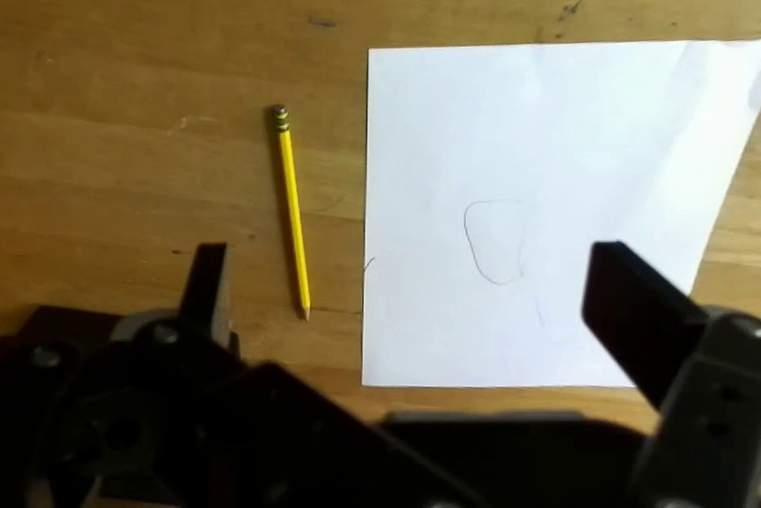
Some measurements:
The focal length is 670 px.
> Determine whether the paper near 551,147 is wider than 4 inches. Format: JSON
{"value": true}
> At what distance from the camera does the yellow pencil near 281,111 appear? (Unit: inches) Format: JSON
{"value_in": 14.9}
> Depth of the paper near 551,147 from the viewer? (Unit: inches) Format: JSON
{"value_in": 15.3}
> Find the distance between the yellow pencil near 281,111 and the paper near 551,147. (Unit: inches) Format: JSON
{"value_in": 6.3}
